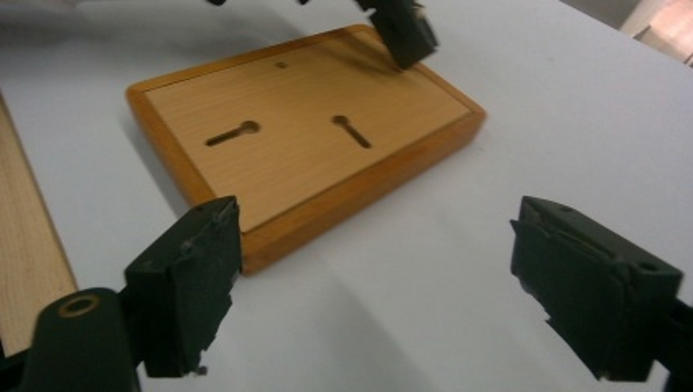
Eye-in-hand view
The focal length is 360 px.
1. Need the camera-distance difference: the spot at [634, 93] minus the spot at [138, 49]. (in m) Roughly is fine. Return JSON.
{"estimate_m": 0.06}
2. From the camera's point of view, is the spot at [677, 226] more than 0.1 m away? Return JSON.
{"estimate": true}
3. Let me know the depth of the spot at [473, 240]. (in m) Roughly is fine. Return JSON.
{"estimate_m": 0.18}
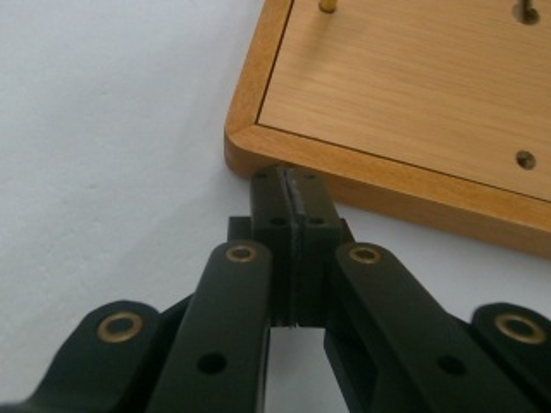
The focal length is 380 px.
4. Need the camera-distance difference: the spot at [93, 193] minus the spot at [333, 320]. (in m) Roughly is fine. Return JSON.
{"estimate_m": 0.03}
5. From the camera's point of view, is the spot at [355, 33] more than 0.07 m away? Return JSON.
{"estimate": true}
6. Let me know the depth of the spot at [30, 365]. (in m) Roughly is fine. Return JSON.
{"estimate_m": 0.09}
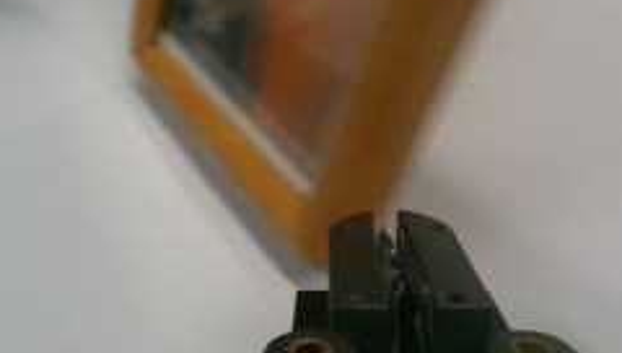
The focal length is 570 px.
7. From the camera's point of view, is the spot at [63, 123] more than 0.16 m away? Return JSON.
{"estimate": true}
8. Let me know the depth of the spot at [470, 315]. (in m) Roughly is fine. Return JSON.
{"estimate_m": 0.07}
